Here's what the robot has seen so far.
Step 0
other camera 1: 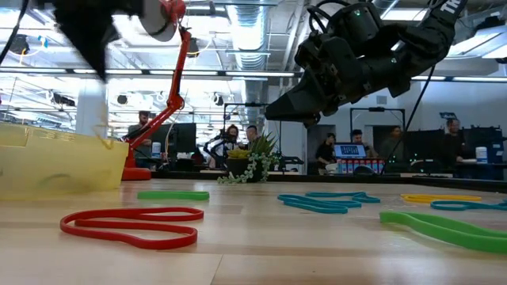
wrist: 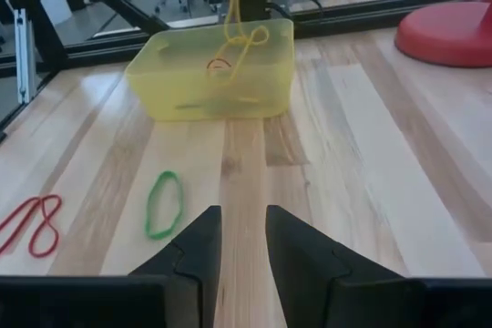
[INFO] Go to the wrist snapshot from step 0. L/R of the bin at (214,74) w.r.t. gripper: Left.
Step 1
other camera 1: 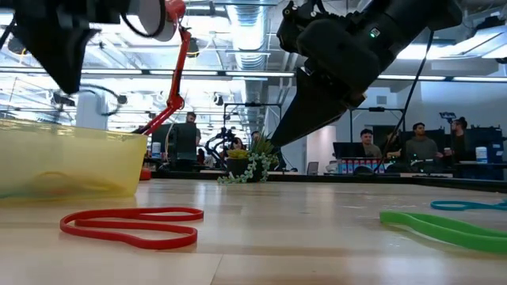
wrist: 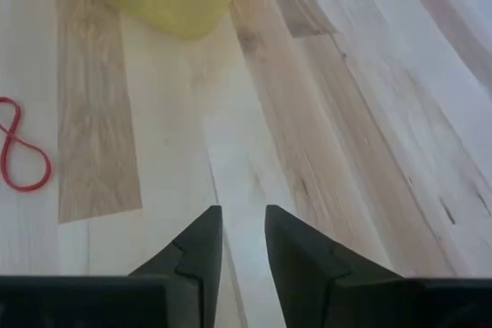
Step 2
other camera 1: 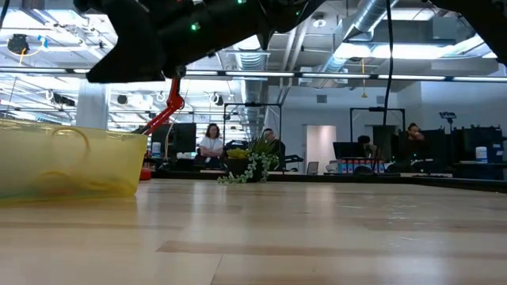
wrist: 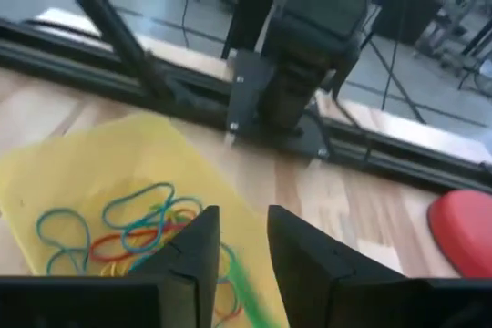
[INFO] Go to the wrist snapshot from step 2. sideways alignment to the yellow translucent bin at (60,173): 4.8 inches left.
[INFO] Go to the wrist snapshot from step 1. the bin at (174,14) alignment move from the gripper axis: 1.7 inches left, then 3.4 inches up.
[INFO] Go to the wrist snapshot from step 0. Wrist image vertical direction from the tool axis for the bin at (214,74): Up.
